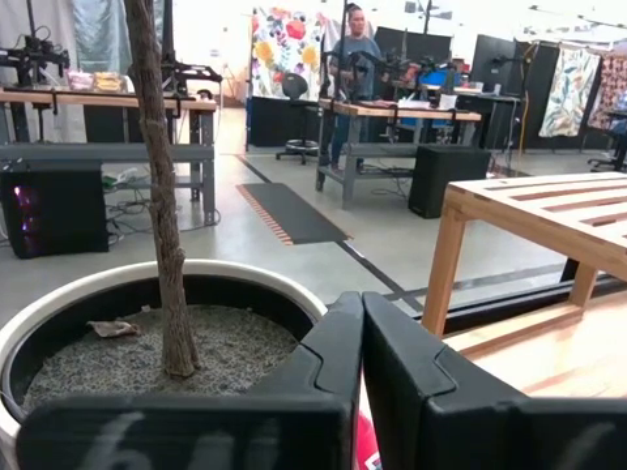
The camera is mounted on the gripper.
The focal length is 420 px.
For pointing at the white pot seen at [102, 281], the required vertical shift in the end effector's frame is down.
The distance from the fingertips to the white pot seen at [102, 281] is 247 mm.
